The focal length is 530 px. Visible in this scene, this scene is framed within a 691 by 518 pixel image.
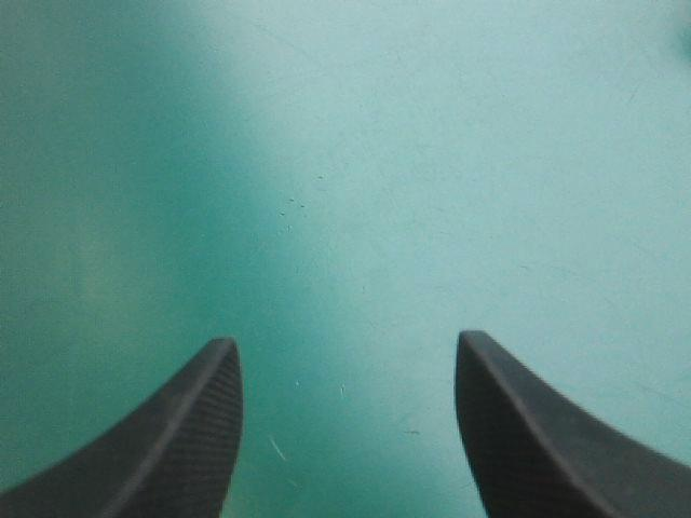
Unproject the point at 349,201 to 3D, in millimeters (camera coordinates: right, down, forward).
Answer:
(6, -24, 409)

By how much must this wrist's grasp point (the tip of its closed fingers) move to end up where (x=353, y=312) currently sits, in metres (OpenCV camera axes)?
(0.007, 0.024, 0.252)

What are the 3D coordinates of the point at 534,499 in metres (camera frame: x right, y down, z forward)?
(0.027, 0.038, 0.076)

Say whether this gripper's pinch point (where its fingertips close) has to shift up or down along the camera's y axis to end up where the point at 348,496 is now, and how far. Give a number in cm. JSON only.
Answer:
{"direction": "down", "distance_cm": 12.8}

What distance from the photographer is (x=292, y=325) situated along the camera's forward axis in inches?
14.70

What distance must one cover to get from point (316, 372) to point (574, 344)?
0.17 meters

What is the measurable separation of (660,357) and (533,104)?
206 mm

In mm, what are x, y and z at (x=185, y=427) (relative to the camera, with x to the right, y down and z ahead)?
(-25, 31, 85)

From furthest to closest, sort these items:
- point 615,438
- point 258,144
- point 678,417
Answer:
point 258,144 > point 678,417 > point 615,438

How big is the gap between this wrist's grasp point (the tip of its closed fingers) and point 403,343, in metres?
0.25

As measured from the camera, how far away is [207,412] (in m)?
0.10

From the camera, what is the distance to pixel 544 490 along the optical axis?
73mm

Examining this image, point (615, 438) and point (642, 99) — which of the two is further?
point (642, 99)

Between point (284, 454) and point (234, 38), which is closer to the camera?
point (284, 454)

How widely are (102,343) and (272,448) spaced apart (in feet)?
0.48

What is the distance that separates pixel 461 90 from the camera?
0.44 m

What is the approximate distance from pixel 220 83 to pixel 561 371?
35.5 cm

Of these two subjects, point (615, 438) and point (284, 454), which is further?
point (284, 454)

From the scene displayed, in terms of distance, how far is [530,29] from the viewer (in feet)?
1.50

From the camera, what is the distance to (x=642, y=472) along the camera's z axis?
0.215ft

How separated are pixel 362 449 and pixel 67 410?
0.20 m

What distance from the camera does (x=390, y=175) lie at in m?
0.41

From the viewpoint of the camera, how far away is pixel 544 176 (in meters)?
0.40

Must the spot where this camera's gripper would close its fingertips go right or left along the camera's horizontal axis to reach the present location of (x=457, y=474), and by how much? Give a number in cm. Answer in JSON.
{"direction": "right", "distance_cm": 6.8}

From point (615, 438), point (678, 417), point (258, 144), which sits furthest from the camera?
point (258, 144)

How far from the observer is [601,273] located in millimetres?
362

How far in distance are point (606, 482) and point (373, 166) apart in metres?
0.36
